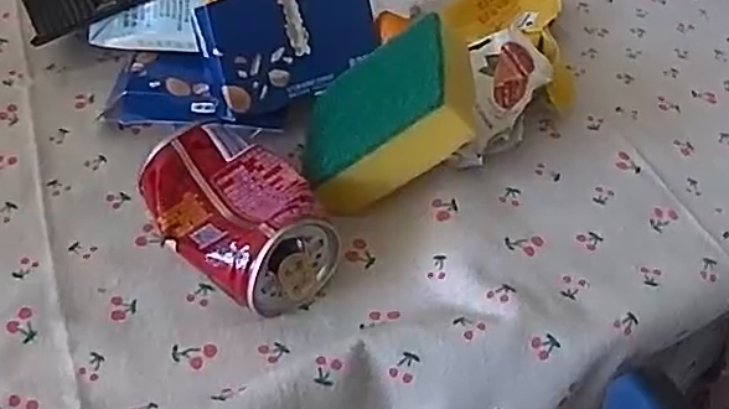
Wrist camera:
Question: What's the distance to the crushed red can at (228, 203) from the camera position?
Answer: 32.8 cm

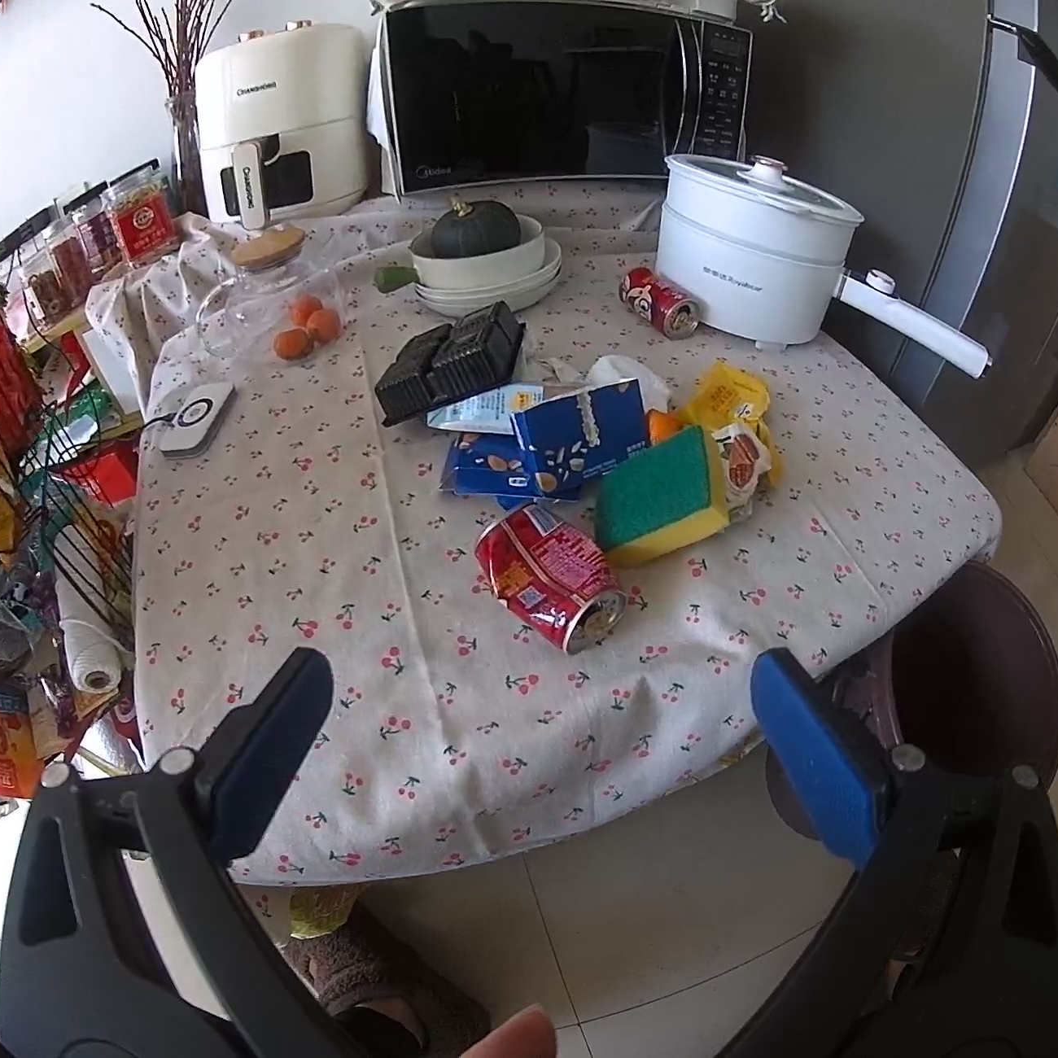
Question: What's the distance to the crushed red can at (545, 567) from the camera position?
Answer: 28.9 cm

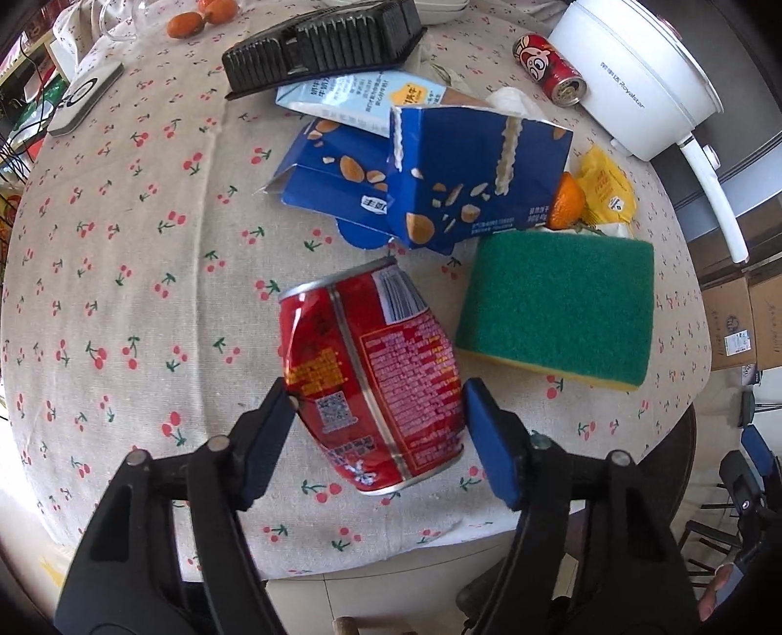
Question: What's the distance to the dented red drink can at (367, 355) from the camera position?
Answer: 10.0 cm

